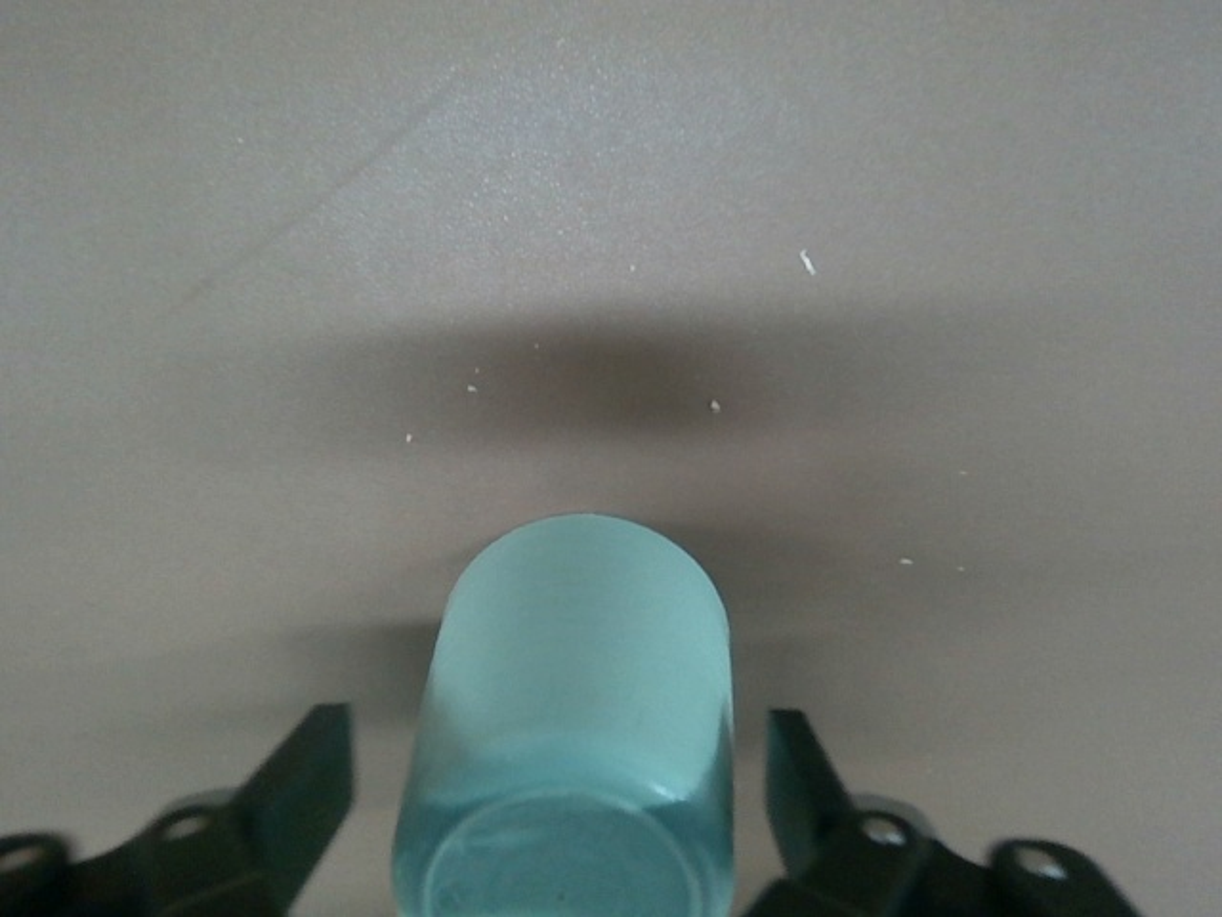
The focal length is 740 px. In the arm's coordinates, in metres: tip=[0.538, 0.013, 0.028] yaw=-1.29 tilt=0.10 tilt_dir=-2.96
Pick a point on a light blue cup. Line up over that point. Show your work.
Light blue cup: at (569, 793)
Going straight down, the gripper lands at: (567, 730)
Offset right in the picture ≈ 0.004 m
Offset up in the picture ≈ 0.021 m (measured in the arm's xy plane; from this camera angle, the point appears below the landing spot)
Picture right, in the arm's axes = (cos(yaw), sin(yaw)) = (cos(-1.29), sin(-1.29)) = (0.277, -0.961)
Picture up, in the arm's axes = (-sin(yaw), cos(yaw)) = (0.961, 0.277)
Move = offset right · picture right + offset up · picture up = 0.004 · (0.277, -0.961) + 0.021 · (0.961, 0.277) = (0.021, 0.002) m
Target = tip + move = (0.538, 0.013) + (0.021, 0.002) = (0.559, 0.015) m
Length of the move = √(0.021² + 0.002²) = 0.021 m
Lined up before the move (within 0.02 m)? 0.021 ≥ 0.02, so no
